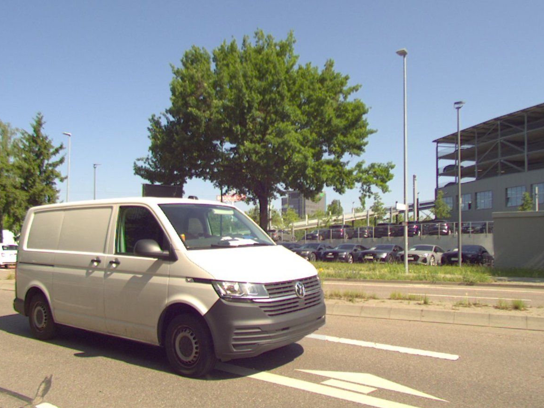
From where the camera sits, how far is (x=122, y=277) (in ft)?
17.4

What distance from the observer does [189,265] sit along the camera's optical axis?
17.9 feet

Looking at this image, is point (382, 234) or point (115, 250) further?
point (382, 234)

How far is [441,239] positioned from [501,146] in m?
49.6

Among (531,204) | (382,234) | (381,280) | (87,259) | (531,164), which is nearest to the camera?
(87,259)

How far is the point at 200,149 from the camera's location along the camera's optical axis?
3001 centimetres

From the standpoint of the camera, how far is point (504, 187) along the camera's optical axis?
261 feet

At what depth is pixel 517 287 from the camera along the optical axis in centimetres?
1623

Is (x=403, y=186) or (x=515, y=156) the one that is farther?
(x=515, y=156)

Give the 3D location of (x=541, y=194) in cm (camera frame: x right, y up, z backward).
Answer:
(4091, 137, -7238)

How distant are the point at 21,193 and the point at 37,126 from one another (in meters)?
6.70

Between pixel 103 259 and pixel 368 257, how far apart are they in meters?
23.4

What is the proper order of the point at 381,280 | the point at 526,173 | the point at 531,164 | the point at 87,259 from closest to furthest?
the point at 87,259 < the point at 381,280 < the point at 526,173 < the point at 531,164

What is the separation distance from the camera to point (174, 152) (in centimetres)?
2592

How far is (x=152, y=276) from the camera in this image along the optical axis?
5081 millimetres

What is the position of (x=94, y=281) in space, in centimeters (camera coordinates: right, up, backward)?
(-216, -91, -555)

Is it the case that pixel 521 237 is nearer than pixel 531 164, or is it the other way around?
pixel 521 237

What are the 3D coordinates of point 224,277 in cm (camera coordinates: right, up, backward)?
(-60, -89, -574)

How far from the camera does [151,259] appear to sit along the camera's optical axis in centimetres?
537

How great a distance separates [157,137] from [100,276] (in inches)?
976

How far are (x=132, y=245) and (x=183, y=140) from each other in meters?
19.9

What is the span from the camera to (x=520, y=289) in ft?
52.6

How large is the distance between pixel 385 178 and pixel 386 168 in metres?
0.57
